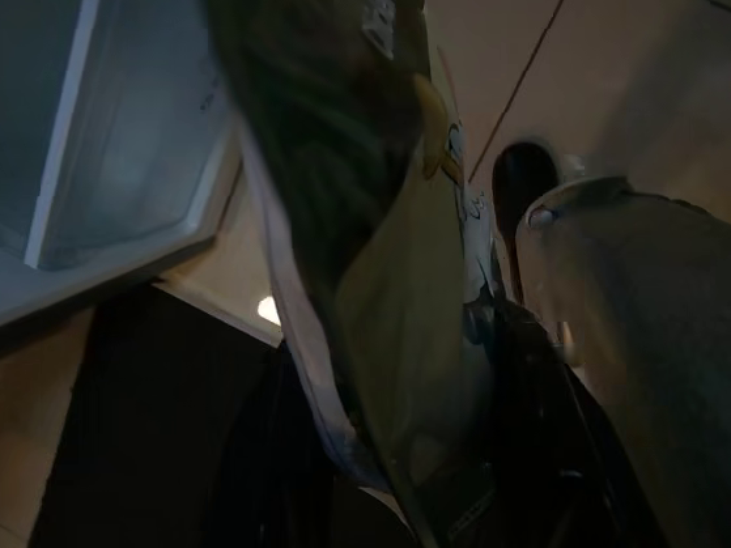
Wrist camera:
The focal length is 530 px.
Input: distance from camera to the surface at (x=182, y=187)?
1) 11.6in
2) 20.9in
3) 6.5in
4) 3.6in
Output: 2
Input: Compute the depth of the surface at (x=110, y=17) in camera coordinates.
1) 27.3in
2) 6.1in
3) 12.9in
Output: 3
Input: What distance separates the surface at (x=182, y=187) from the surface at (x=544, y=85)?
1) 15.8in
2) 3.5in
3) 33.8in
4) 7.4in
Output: 1
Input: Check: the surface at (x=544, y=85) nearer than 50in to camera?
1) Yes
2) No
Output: 1
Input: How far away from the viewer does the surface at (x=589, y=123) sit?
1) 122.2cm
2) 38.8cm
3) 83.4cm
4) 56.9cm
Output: 4
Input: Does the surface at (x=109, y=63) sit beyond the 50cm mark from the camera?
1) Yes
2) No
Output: 2
